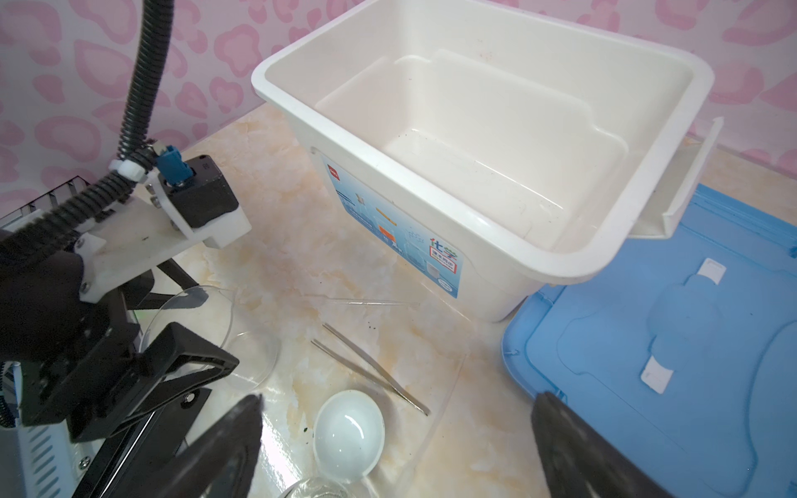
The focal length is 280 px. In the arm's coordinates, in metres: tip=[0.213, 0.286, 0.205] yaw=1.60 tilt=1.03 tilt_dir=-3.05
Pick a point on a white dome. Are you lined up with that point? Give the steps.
White dome: pixel (349, 433)
Where the gripper would land if lowered vertically: (415, 426)
Offset right in the image ≈ -0.060 m
Offset up in the image ≈ -0.005 m
Image right, in the arm's axes = (cos(yaw), sin(yaw)) = (cos(1.60), sin(1.60)) = (-0.029, 1.000)
Image up, in the arm's axes = (-sin(yaw), cos(yaw)) = (-1.000, -0.029)
Move = offset right × image right + offset up × image up = -0.060 × (-0.029, 1.000) + (-0.005) × (-1.000, -0.029) = (0.007, -0.060) m
New position = tip + move = (0.213, 0.286) + (0.007, -0.060) = (0.220, 0.226) m
Distance to move = √(0.007² + (-0.060)²) = 0.060 m
Lined up (within 0.02 m)? 0.060 ≥ 0.02, so no
